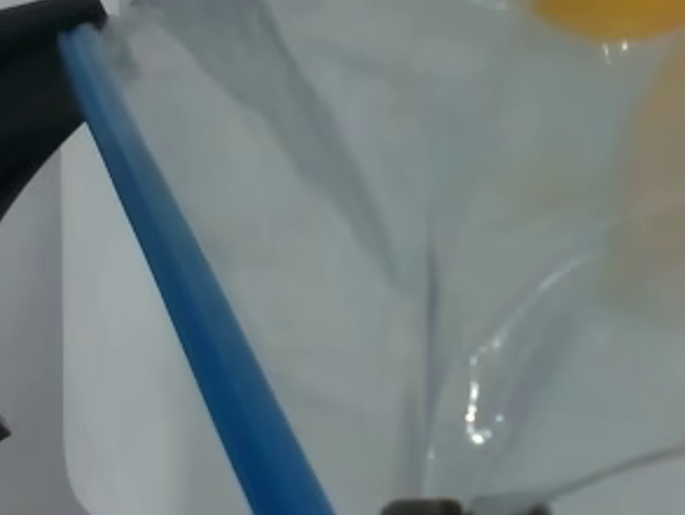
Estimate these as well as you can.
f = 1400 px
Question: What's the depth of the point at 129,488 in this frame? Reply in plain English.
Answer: Along the camera's viewing axis, the point at 129,488 is 67.3 centimeters out.

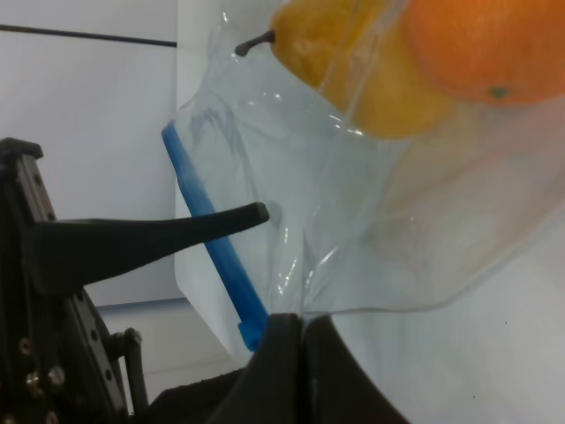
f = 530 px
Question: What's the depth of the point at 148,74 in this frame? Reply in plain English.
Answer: Along the camera's viewing axis, the point at 148,74 is 72.6 centimeters out.

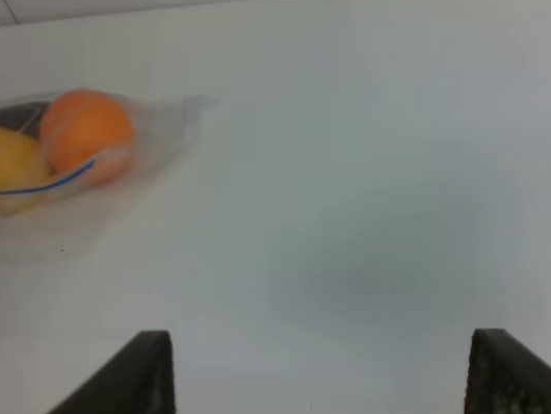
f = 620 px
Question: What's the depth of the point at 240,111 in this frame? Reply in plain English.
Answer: Along the camera's viewing axis, the point at 240,111 is 58.6 centimeters out.

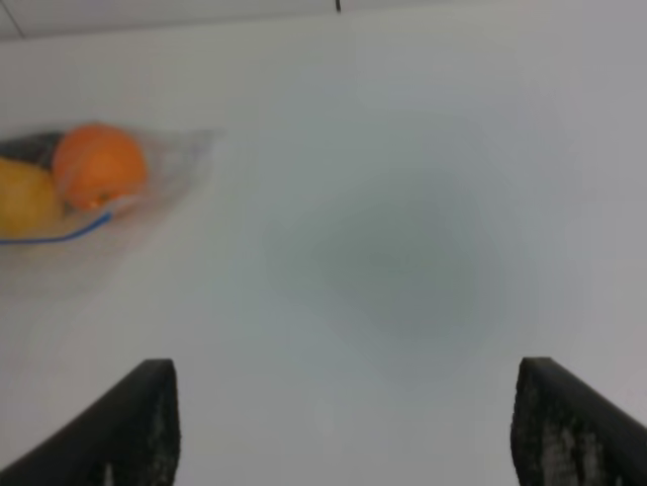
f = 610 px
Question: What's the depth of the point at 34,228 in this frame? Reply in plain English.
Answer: Along the camera's viewing axis, the point at 34,228 is 52.1 centimeters out.

